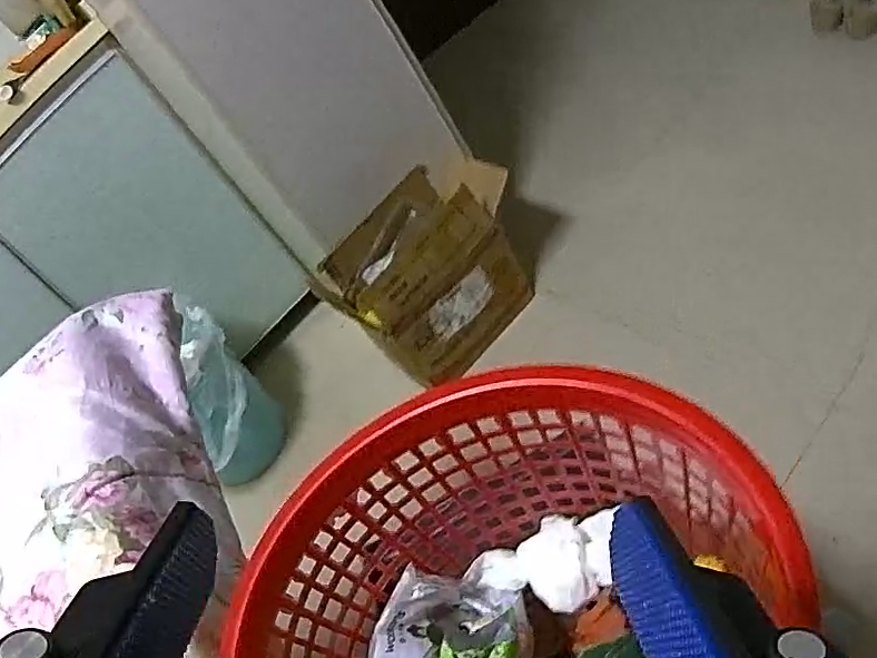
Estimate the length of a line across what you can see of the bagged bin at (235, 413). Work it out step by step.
True span ~ 33.5 cm
Edges: (196, 305), (261, 476)
Apparent span = sqrt((261 - 196)**2 + (476 - 305)**2) = 183 px
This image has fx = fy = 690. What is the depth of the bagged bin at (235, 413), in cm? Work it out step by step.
Depth = focal length * true span / apparent span = 690 * 33.5 / 183 = 126.3 cm
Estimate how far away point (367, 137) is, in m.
1.09
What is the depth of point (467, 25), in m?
2.09
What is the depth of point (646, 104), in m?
1.41
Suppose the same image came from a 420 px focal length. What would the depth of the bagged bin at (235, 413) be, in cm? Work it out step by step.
Depth = focal length * true span / apparent span = 420 * 33.5 / 183 = 76.9 cm
